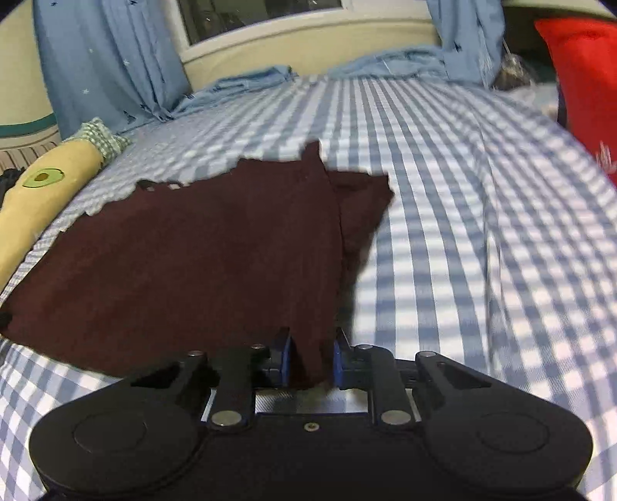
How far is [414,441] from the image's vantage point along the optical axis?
0.048m

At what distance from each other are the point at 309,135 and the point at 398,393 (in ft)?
1.609

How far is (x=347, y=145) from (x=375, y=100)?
0.957 ft

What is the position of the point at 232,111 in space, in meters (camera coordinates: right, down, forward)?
(-0.253, -0.488, 0.787)

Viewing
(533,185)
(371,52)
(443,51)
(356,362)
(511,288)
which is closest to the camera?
(356,362)

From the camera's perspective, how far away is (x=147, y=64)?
830mm

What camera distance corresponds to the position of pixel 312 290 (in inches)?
6.94

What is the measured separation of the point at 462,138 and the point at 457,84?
460mm

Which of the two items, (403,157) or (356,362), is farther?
(403,157)

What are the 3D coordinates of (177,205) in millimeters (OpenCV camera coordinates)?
(-168, -75, 323)

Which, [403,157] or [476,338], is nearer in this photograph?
[476,338]

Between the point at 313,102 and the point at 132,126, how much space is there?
1.085 metres

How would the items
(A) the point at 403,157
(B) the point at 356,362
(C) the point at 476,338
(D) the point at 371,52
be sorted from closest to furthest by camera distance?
(B) the point at 356,362, (C) the point at 476,338, (A) the point at 403,157, (D) the point at 371,52

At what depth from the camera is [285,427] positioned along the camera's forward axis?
0.054 m

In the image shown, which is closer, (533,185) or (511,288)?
(511,288)

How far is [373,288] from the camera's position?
21.3 centimetres

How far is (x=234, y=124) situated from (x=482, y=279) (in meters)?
0.678

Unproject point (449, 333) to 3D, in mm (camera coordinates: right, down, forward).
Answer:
(92, 45, 174)

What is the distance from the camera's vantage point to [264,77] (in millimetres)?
1021

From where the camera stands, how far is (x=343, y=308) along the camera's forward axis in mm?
207

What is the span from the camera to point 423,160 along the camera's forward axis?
0.345 m

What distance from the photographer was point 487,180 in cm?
25.8

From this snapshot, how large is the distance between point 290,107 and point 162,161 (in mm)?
349
